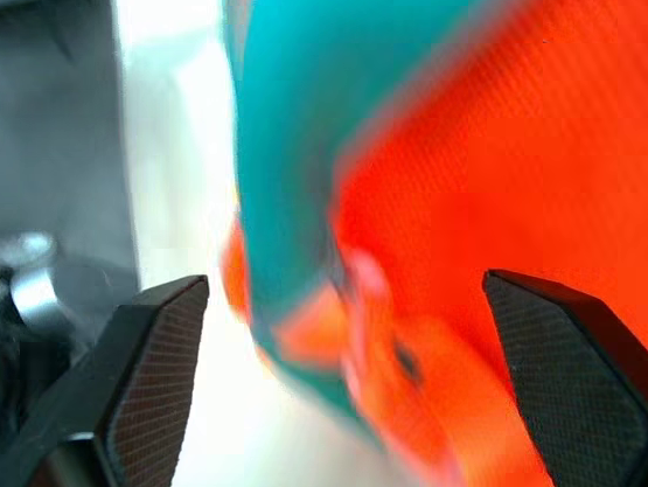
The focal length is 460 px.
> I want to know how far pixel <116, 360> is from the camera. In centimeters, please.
7
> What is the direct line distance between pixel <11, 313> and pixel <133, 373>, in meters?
0.40
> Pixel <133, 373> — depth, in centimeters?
6
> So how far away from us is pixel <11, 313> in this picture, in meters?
0.38
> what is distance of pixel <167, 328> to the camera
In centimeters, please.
8
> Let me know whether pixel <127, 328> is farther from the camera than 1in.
Yes.
